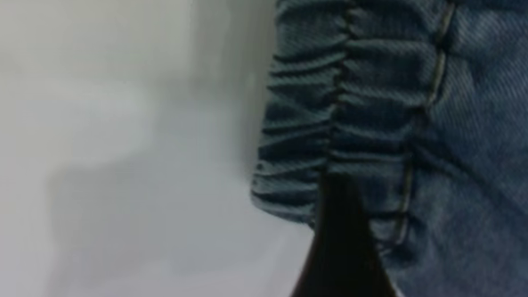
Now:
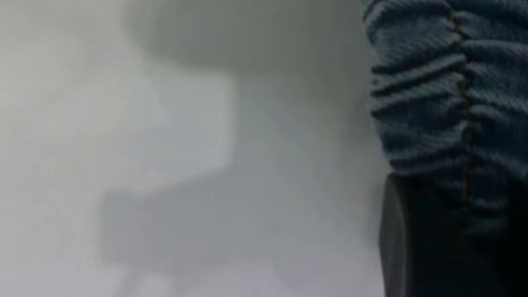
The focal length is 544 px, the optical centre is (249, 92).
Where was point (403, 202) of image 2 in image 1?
on the gripper
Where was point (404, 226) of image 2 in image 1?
on the gripper
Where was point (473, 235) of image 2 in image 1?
on the gripper
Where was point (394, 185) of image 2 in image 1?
on the gripper
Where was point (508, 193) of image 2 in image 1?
on the gripper
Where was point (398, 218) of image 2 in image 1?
on the gripper
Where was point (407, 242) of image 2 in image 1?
on the gripper
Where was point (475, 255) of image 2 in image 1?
on the gripper
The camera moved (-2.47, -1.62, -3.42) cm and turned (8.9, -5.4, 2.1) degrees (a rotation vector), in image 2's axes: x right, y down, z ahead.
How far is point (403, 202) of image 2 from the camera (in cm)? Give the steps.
Same point in image 1: it moves with the camera, so can't triangulate
Depth ≈ 11.0 cm
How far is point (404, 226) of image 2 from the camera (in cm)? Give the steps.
Same point in image 1: it moves with the camera, so can't triangulate
Depth ≈ 10.3 cm
